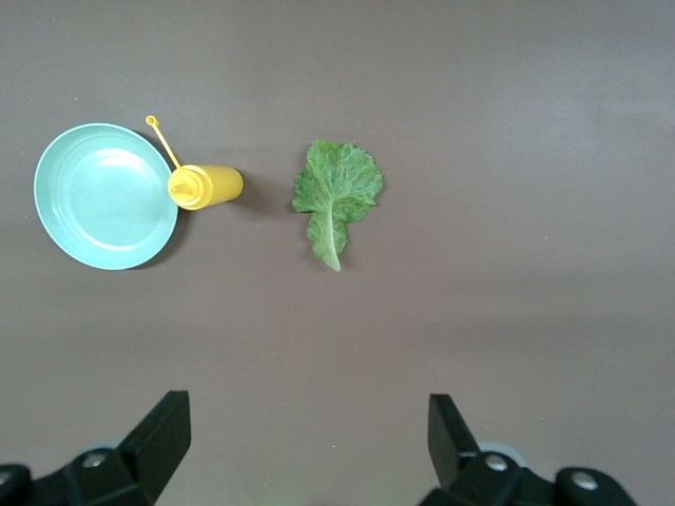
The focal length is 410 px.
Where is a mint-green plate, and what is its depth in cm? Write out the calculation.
Location: (107, 208)
Endpoints: (91, 123), (117, 269)
Size in pixels = √((117 - 91)² + (269 - 123)²) = 148 px
Real size ≈ 20.0 cm
Distance from the camera = focal length · real size / size in pixels = 410 · 20.0 / 148 = 55.4 cm
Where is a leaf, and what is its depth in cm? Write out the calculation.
Location: (339, 185)
Endpoints: (308, 238), (358, 147)
Size in pixels = √((358 - 308)² + (238 - 147)²) = 104 px
Real size ≈ 14.0 cm
Distance from the camera = focal length · real size / size in pixels = 410 · 14.0 / 104 = 55.2 cm
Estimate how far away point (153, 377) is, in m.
0.627
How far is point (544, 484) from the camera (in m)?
0.103
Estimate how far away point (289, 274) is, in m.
0.591
